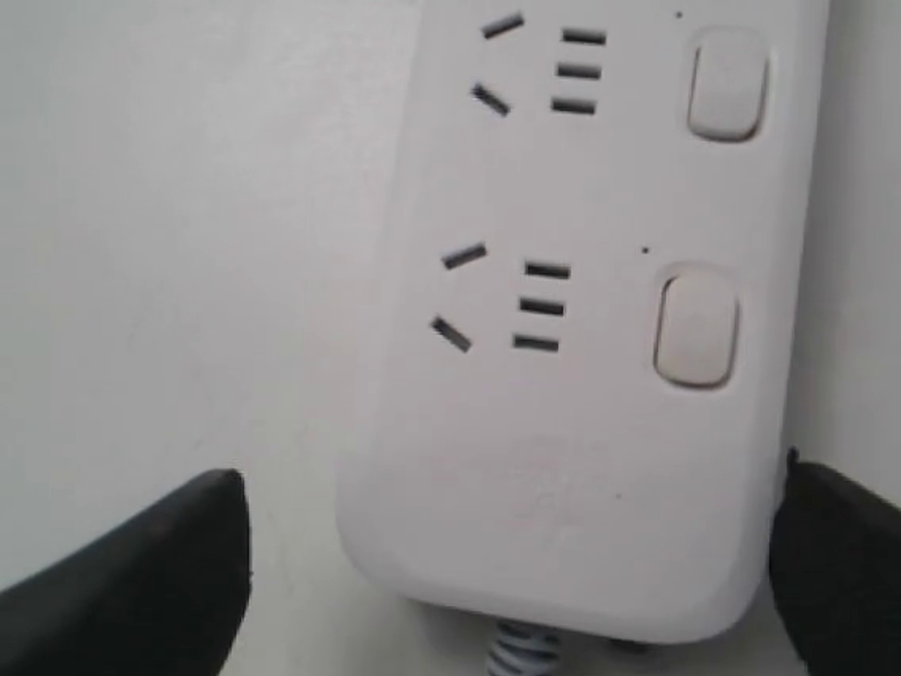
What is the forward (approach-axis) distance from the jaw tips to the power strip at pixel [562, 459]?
The power strip at pixel [562, 459] is 7 mm ahead.
